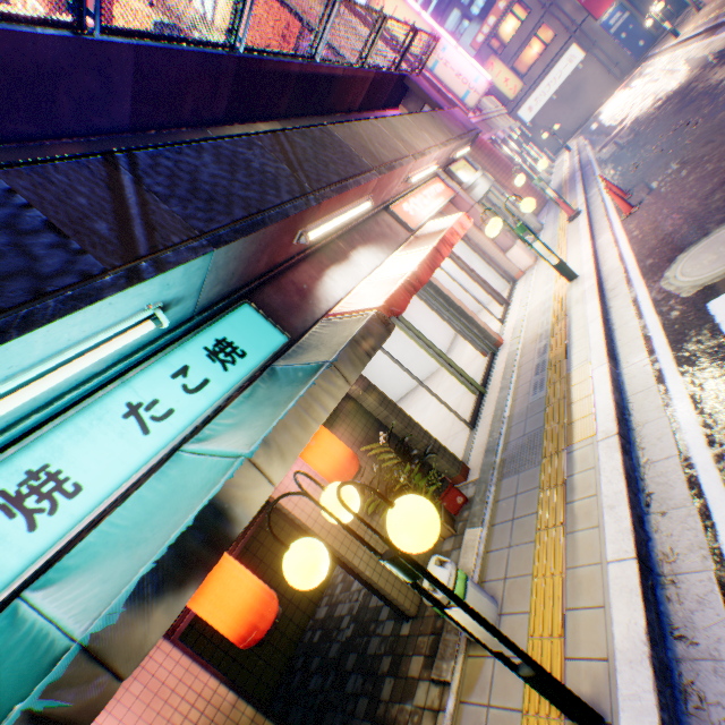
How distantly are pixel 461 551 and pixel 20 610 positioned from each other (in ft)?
13.1

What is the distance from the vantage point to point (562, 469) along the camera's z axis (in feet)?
13.2

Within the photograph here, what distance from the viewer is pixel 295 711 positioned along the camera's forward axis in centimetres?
492

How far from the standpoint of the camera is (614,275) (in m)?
6.80

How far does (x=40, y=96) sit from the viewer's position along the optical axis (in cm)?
421

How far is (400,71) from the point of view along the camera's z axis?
11742mm

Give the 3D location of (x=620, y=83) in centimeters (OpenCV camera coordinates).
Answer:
(2159, -2340, 3038)

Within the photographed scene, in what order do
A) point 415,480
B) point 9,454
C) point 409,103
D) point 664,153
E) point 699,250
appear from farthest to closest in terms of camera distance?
point 409,103, point 664,153, point 699,250, point 415,480, point 9,454

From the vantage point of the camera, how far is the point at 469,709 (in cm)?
296

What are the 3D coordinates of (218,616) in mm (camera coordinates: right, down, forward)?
(-1134, 1996, 2846)

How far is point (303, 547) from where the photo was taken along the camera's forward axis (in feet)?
7.14

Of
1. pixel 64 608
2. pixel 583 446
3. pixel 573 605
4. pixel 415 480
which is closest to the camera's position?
pixel 64 608

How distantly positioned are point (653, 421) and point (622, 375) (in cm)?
104

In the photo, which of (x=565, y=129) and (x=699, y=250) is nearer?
(x=699, y=250)

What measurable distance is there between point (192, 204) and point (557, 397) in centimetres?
507

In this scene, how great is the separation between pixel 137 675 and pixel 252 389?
2.48m

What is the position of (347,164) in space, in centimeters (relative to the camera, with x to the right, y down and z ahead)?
(-24, -313, 575)

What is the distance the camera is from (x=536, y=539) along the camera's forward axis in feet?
11.9

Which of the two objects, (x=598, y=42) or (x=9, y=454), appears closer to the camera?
(x=9, y=454)

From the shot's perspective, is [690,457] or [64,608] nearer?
[64,608]

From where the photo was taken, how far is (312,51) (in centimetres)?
764

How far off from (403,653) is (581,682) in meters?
2.17

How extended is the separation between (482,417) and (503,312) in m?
4.37
